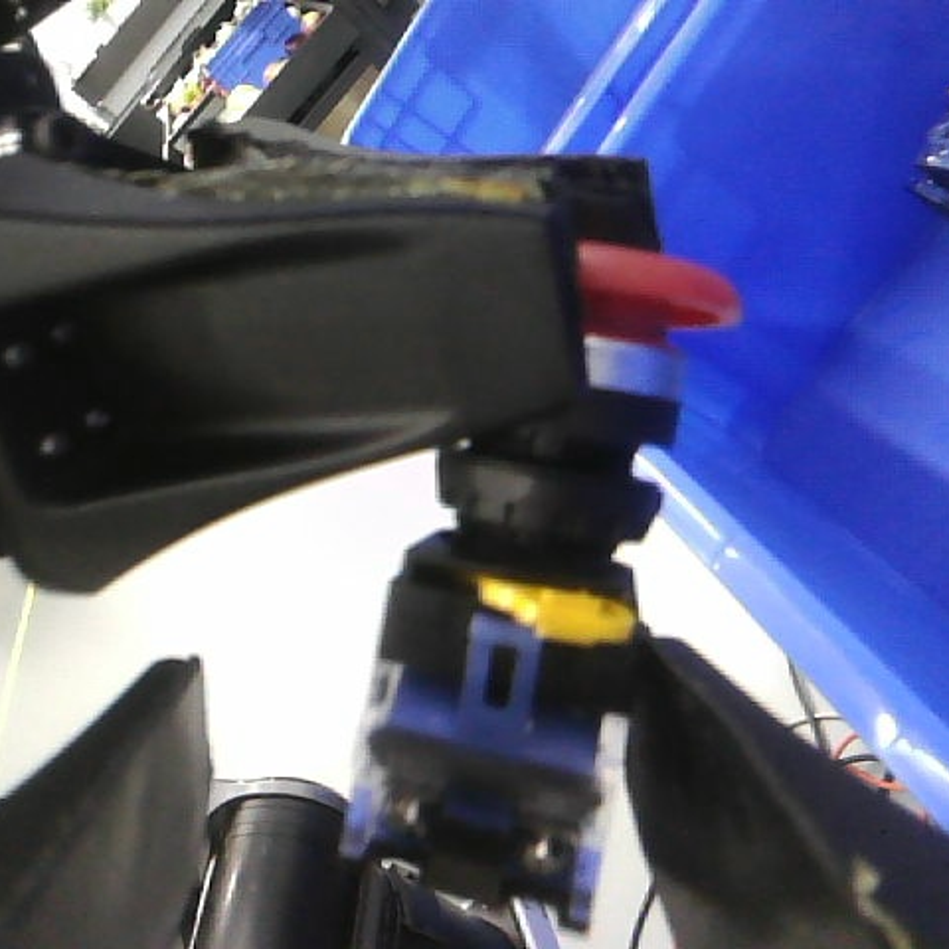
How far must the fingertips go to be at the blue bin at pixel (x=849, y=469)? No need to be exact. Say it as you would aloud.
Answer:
thirty-nine centimetres
